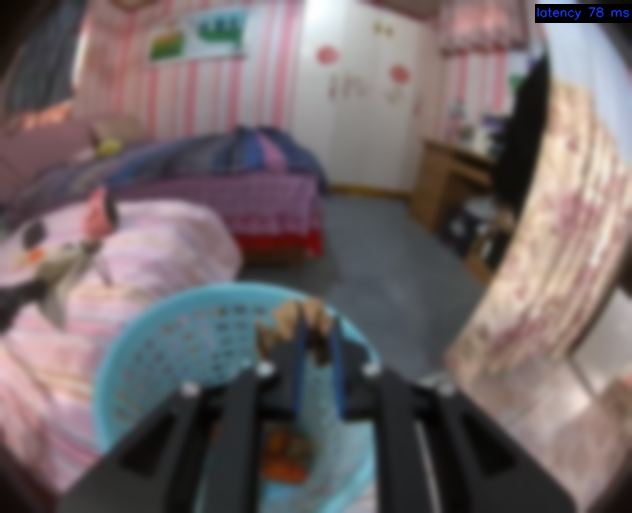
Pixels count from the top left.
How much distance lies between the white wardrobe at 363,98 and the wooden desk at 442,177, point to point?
approx. 1.10 metres

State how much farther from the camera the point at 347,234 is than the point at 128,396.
approx. 1.45 metres

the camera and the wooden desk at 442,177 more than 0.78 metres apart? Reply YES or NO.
YES

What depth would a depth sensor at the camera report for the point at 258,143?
approx. 1.31 metres

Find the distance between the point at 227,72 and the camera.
approx. 2.01 metres

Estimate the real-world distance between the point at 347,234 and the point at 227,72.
approx. 2.32 metres

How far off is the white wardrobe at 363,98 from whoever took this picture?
approx. 1.94 metres

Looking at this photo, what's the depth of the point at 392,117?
approx. 2.07 metres

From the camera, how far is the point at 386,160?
approx. 2.30 metres

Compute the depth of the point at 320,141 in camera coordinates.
approx. 2.10 metres

